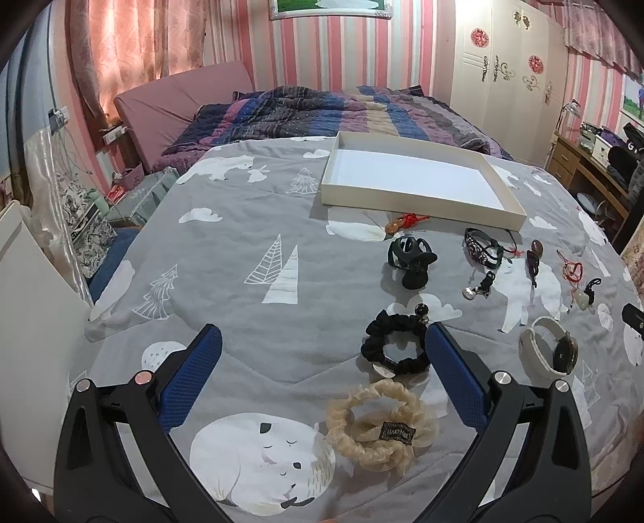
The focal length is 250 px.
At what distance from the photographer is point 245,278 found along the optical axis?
0.26m

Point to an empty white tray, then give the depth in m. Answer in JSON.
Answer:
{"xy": [415, 201], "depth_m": 0.315}

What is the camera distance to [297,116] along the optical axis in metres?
1.45

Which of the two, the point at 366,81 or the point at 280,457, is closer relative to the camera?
the point at 280,457

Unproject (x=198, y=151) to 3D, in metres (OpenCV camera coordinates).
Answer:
(-0.699, -0.594, 1.198)

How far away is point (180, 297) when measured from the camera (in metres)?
0.24

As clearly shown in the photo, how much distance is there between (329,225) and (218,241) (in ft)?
0.47

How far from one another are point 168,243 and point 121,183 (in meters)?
1.22

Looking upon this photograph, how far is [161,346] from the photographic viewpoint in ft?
0.66

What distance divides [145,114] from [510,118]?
3275 mm

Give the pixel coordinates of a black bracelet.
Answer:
(481, 248)

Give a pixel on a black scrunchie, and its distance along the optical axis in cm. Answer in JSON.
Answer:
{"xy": [397, 346], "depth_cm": 20.5}

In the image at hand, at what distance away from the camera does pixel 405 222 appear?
12.12 inches

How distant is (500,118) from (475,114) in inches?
13.03

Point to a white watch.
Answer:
[550,352]

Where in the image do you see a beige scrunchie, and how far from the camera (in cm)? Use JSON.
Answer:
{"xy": [380, 427], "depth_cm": 14.7}

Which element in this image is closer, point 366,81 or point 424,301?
point 424,301

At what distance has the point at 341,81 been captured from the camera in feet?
7.76

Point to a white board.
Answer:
(28, 306)

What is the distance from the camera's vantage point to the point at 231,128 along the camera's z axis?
1356mm

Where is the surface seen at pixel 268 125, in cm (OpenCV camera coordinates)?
(-31.5, -77.3, 130.3)

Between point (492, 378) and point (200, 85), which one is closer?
point (492, 378)

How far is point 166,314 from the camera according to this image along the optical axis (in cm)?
22.5
